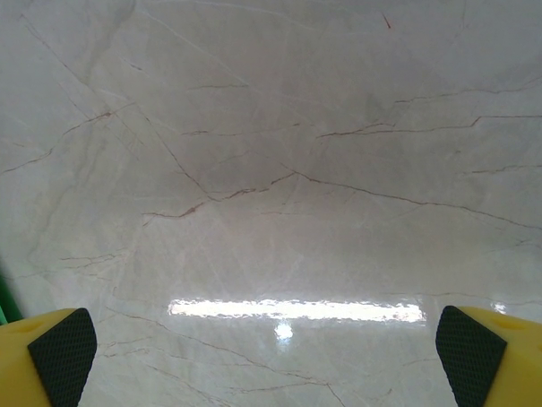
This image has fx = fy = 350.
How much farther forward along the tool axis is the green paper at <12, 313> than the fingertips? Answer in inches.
Approximately 2.7 inches
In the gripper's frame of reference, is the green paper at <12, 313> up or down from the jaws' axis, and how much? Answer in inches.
Down 2.6 inches
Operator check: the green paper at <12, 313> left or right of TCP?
Left
